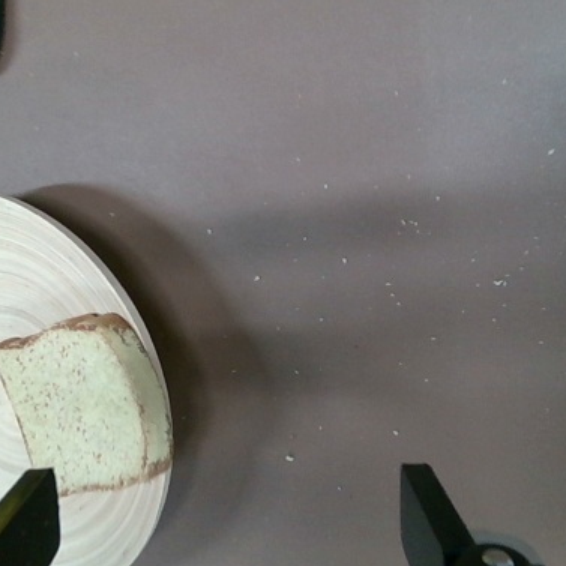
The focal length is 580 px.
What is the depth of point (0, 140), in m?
0.432
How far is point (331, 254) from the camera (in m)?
0.345
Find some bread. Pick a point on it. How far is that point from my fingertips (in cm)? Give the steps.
Where the fingertips would meet: at (229, 476), depth: about 16.4 cm
Bread: at (81, 383), depth: about 37.8 cm
Ahead = object depth - fingertip depth = 37.8 - 16.4 = 21.4 cm
Right of the fingertips: about -11.0 cm
Down from the fingertips: about 1.8 cm
Distance = sqrt(ahead^2 + right^2 + down^2) = sqrt(21.4^2 + (-11.0)^2 + 1.8^2) = 24.1 cm
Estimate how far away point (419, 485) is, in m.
0.133
